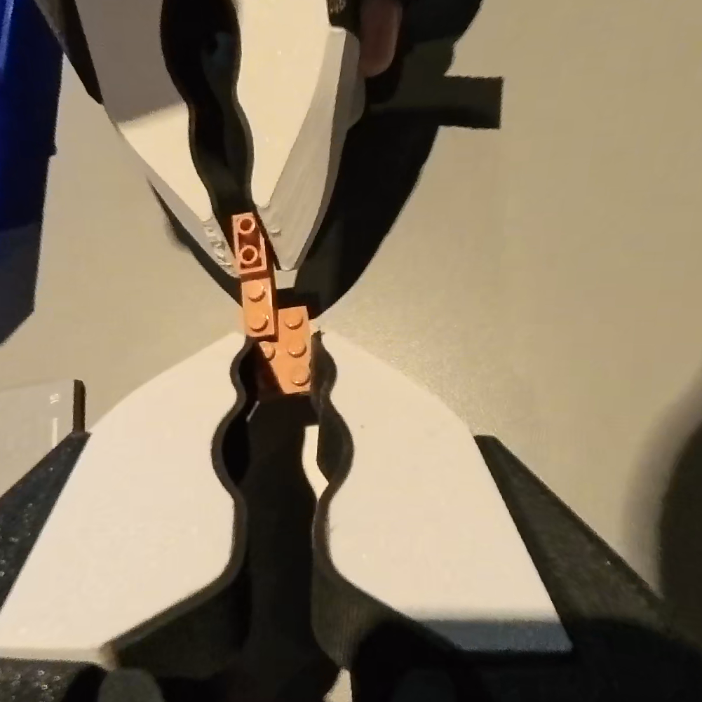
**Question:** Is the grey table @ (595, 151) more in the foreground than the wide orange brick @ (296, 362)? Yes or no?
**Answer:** No

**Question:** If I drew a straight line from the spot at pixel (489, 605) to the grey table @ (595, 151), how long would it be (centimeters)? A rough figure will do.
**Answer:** 16 cm

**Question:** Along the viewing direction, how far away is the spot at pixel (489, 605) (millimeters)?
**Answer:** 68 mm

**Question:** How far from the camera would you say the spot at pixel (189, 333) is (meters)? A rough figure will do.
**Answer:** 0.17 m

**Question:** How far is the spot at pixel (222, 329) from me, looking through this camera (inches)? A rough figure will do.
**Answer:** 7 in

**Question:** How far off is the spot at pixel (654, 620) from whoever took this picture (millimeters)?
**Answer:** 69 mm

